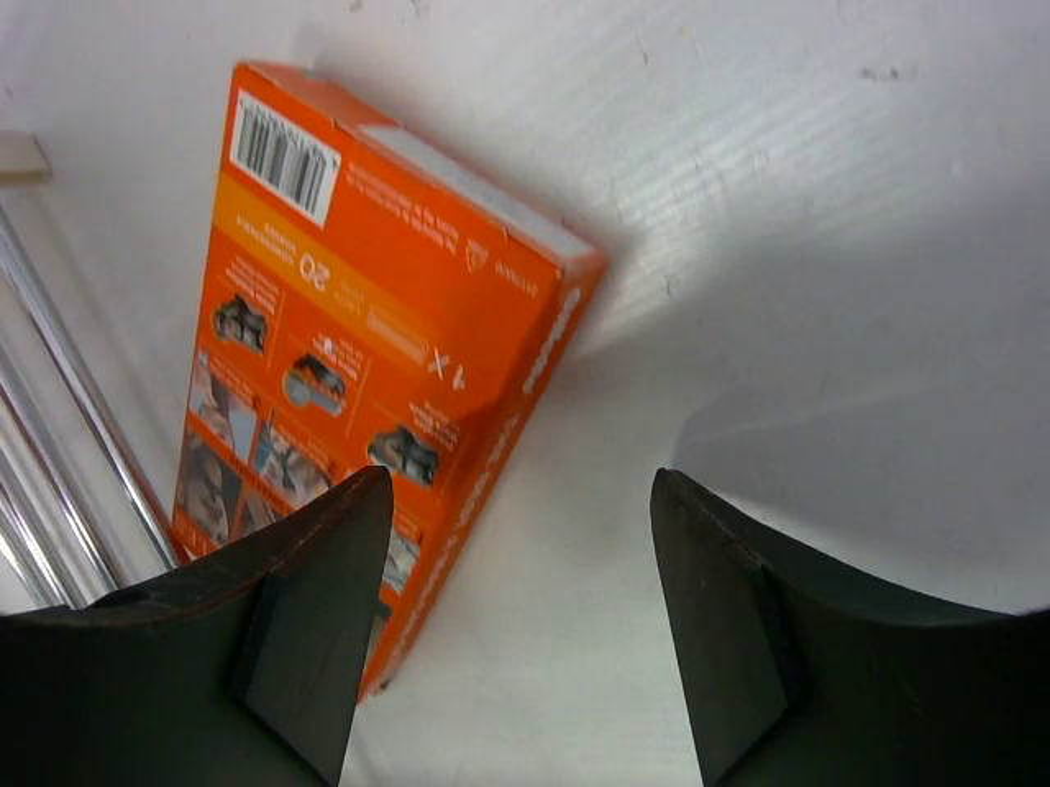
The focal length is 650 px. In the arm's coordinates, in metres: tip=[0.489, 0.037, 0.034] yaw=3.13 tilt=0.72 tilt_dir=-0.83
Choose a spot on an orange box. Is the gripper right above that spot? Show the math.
Orange box: pixel (391, 304)
Going straight down, the gripper lands at: (559, 433)
Gap right in the image ≈ -0.032 m
Gap up in the image ≈ 0.036 m
Image right, in the arm's axes = (cos(yaw), sin(yaw)) = (cos(3.13), sin(3.13)) = (-1.000, 0.012)
Image up, in the arm's axes = (-sin(yaw), cos(yaw)) = (-0.012, -1.000)
Move = gap right × image right + gap up × image up = -0.032 × (-1.000, 0.012) + 0.036 × (-0.012, -1.000) = (0.032, -0.036) m
Target = tip + move = (0.489, 0.037) + (0.032, -0.036) = (0.521, 0.001) m
Distance to move = √(0.032² + (-0.036)²) = 0.048 m
Lined up (within 0.02 m)? 0.048 ≥ 0.02, so no
